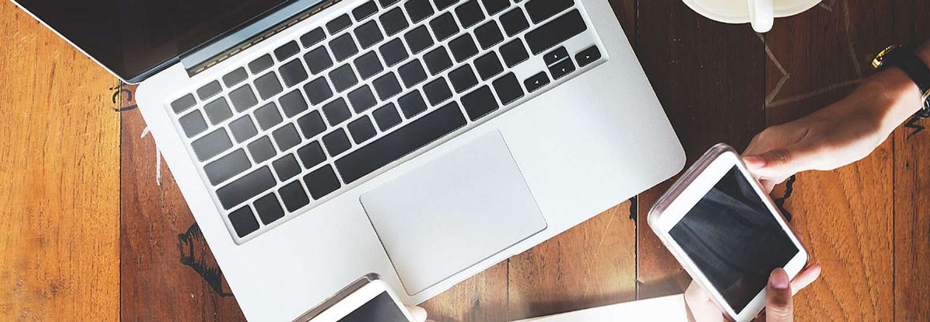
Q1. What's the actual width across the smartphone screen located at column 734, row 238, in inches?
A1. 2.3 in.

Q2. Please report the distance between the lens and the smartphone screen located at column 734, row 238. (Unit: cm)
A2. 58.9 cm.

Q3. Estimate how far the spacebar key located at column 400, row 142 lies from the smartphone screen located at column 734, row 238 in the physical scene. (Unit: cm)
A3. 22.0 cm.

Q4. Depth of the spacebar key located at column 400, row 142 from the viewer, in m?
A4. 0.584 m.

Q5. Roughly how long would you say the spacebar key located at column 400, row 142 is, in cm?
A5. 8.6 cm.

